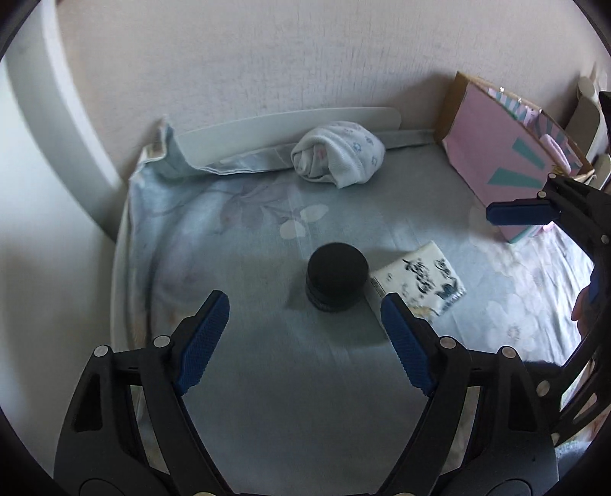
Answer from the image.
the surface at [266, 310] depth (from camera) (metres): 0.15
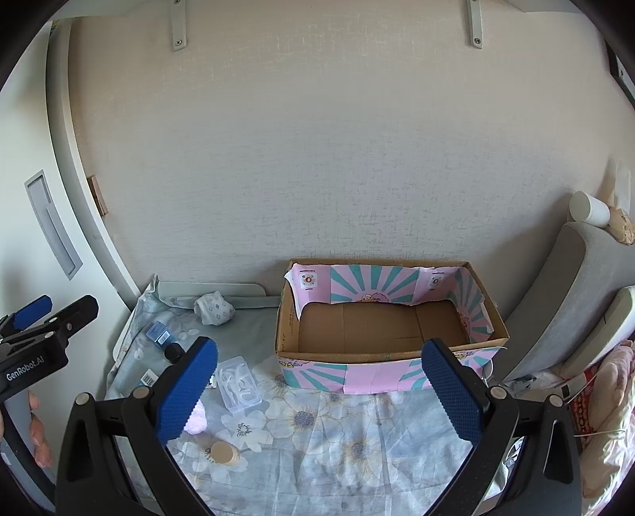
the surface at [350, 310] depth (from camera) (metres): 0.40
